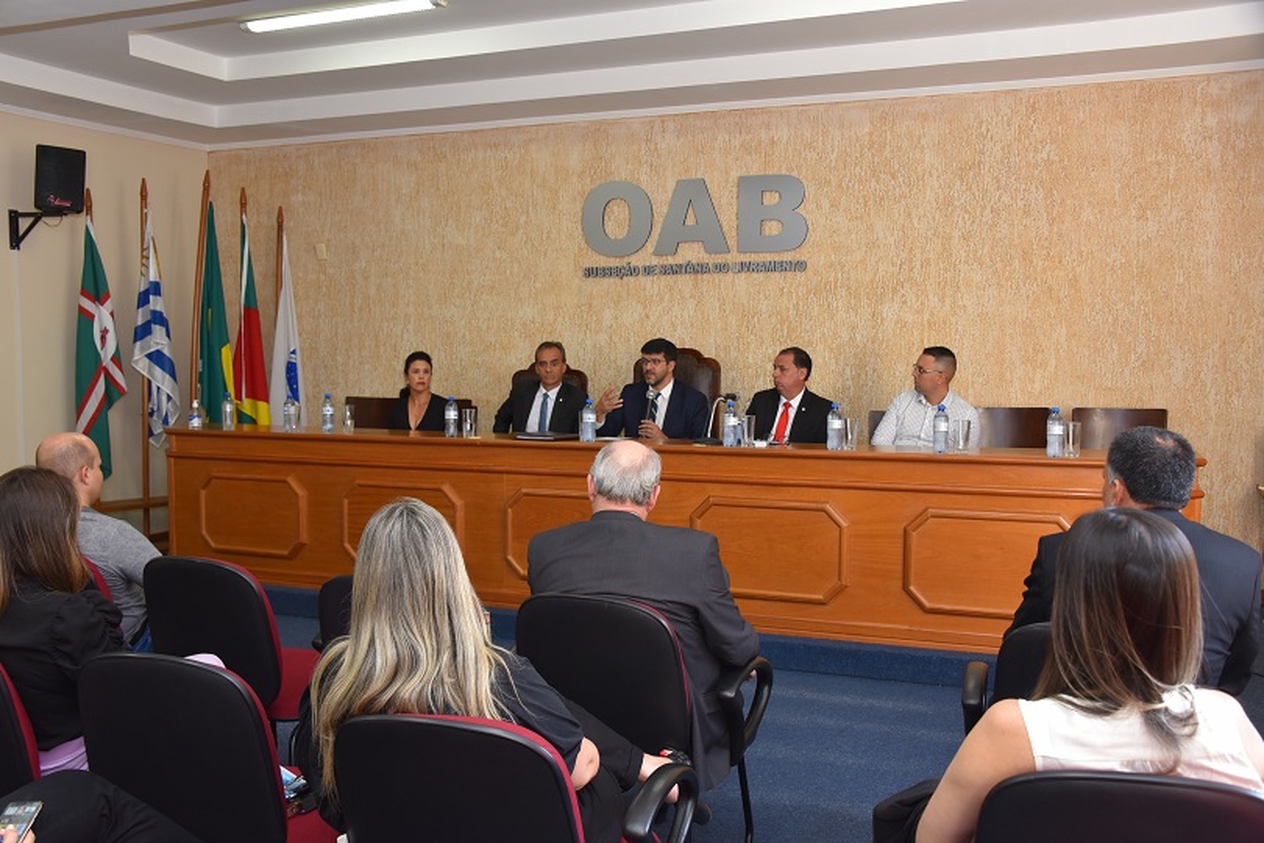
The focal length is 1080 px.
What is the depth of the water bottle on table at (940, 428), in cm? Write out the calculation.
Edges: (941, 404), (941, 453)
Physical size ≈ 21.6 cm
Size in the image = 453 - 404 = 49 px
Distance from the camera = focal length * physical size / size in the image = 1080 * 21.6 / 49 = 476.1 cm
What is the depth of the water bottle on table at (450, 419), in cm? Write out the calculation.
Edges: (451, 396), (451, 437)
Physical size ≈ 21.8 cm
Size in the image = 437 - 396 = 41 px
Distance from the camera = focal length * physical size / size in the image = 1080 * 21.8 / 41 = 574.2 cm
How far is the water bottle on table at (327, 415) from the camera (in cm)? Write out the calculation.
Edges: (328, 392), (327, 433)
Physical size ≈ 23.2 cm
Size in the image = sqrt((328 - 327)^2 + (433 - 392)^2) = 41 px
Distance from the camera = focal length * physical size / size in the image = 1080 * 23.2 / 41 = 611.1 cm
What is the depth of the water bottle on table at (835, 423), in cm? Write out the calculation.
Edges: (836, 402), (835, 450)
Physical size ≈ 21.5 cm
Size in the image = sqrt((836 - 835)^2 + (450 - 402)^2) = 48 px
Distance from the camera = focal length * physical size / size in the image = 1080 * 21.5 / 48 = 483.8 cm
